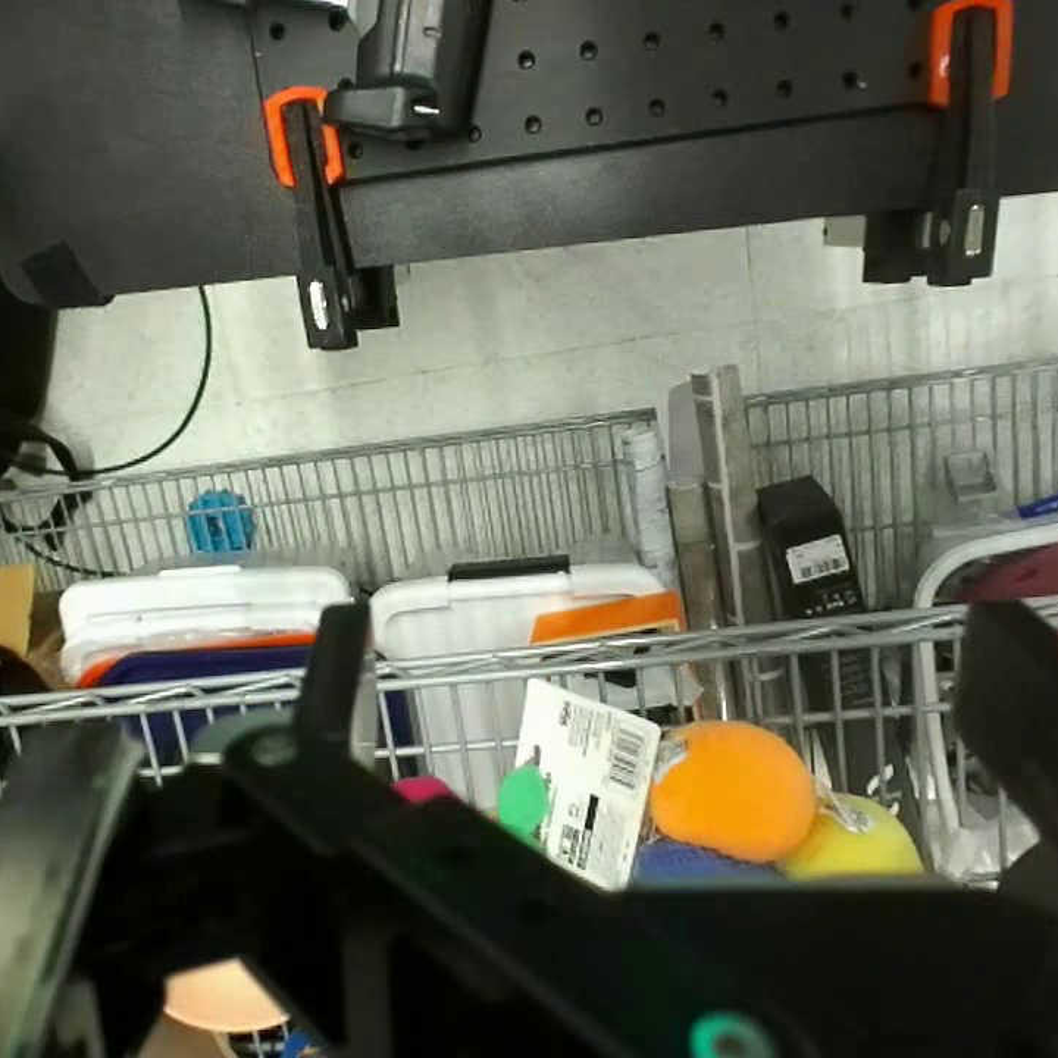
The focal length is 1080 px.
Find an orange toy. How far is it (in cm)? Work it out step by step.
Pixel: (732, 795)
Opposite edges: (659, 774), (816, 806)
Size in pixels = √((816 − 659)² + (806 − 774)²) = 160 px
Physical size ≈ 7.7 cm
Depth = focal length × physical size ÷ size in pixels = 1080 × 7.7 ÷ 160 = 52.0 cm
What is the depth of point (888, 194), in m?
0.444
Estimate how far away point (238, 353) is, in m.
1.288
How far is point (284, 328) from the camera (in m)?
1.277
